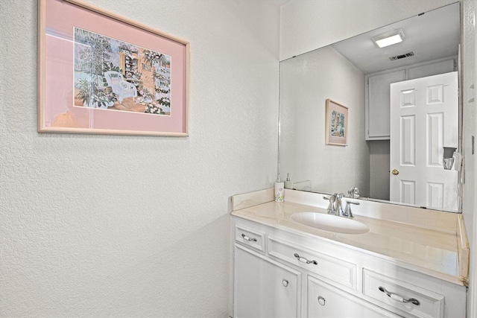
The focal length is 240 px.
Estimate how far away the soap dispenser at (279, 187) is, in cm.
194.0
